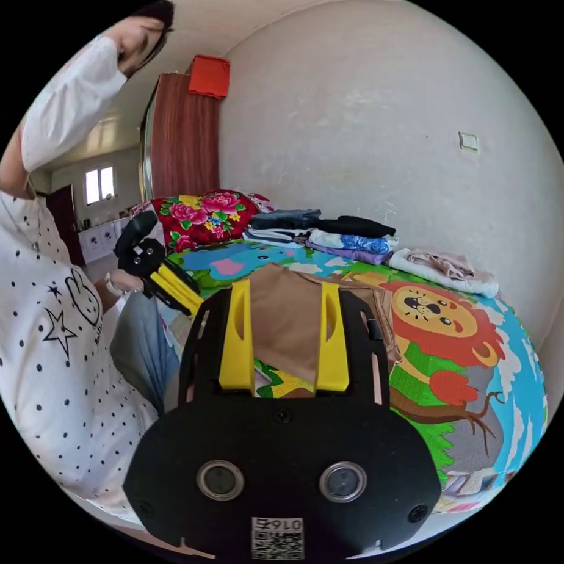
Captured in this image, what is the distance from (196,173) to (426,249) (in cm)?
206.5

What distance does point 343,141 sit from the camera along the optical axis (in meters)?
0.860

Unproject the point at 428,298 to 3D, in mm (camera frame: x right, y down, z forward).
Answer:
(467, 50, 427)

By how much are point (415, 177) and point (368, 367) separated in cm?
115.4

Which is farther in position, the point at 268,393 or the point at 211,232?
the point at 211,232

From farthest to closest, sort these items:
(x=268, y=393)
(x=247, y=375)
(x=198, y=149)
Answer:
1. (x=198, y=149)
2. (x=268, y=393)
3. (x=247, y=375)

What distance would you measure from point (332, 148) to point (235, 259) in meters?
0.979

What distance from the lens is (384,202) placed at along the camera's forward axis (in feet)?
2.890

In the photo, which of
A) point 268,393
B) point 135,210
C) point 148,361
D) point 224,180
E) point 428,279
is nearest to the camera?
point 268,393

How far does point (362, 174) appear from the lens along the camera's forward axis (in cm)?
88.9

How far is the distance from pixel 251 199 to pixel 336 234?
2.581 feet

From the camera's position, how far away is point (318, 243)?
0.857 m

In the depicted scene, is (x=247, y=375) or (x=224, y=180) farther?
(x=224, y=180)

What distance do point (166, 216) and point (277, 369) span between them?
1067 millimetres

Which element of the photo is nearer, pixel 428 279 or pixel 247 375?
pixel 247 375

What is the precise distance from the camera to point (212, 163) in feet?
4.963

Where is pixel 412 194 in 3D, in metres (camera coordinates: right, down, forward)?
(0.754, -0.510, 0.752)

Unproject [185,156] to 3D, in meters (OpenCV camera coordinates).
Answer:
(-0.951, -1.229, 1.273)

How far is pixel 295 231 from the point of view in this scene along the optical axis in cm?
91.1

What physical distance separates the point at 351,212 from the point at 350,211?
0.012 meters

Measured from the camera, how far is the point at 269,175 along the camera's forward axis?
1.314m

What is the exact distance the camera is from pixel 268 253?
84.5cm

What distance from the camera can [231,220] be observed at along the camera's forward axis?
1.088m
